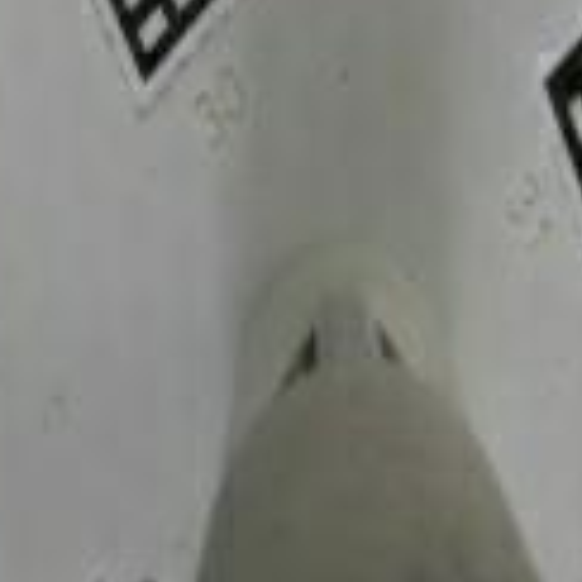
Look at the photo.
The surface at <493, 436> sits 14.9cm from the camera.
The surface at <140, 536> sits 15.4cm from the camera.
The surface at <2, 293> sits 14.9cm from the camera.
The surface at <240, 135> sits 14.4cm from the camera.
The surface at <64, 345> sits 14.9cm from the camera.
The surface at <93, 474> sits 15.2cm from the camera.
